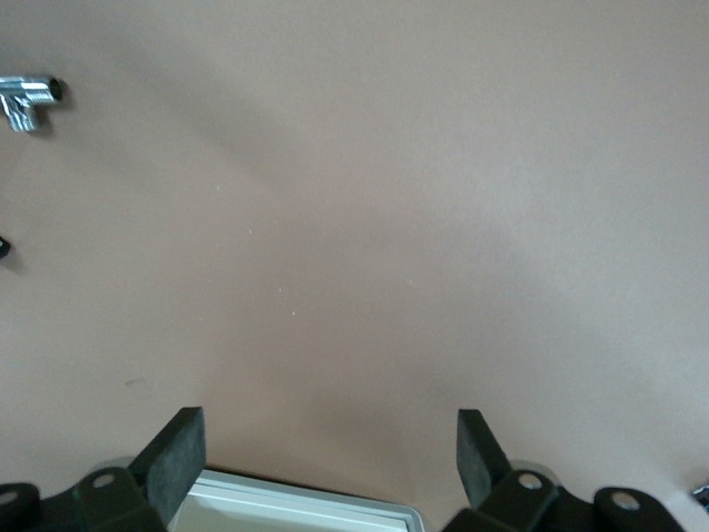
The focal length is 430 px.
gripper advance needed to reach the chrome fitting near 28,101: 0.148 m
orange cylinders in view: Nope
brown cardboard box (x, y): Not in view
